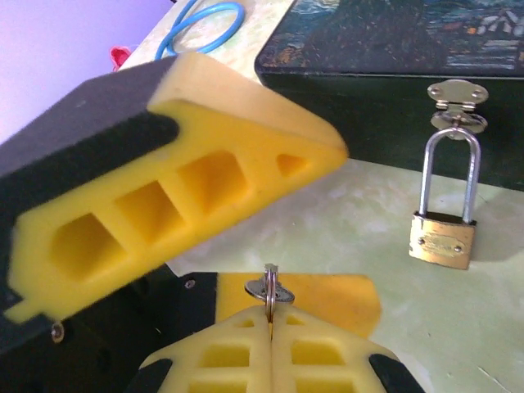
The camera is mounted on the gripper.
Looking at this picture, how long is the brass padlock (cm)? Answer in JSON.
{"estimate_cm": 7.2}

What distance separates the dark painted box from the camera (cm)? Answer in JSON.
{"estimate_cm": 16.3}

